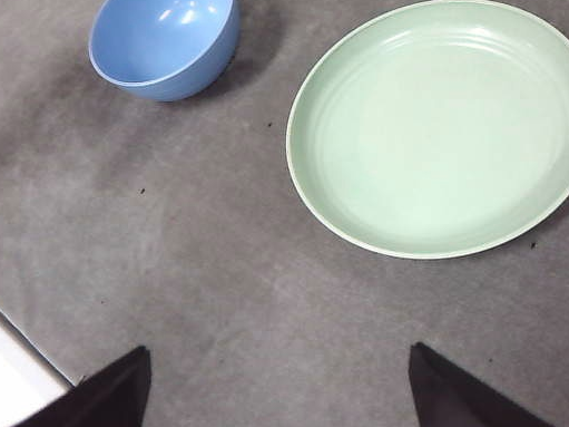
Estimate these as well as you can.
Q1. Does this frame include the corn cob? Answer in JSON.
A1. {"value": false}

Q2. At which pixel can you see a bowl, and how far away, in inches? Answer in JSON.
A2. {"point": [167, 32], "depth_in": 19.0}

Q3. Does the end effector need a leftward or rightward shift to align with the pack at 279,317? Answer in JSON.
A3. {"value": null}

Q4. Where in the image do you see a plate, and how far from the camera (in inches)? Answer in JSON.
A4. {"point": [443, 125], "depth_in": 14.2}

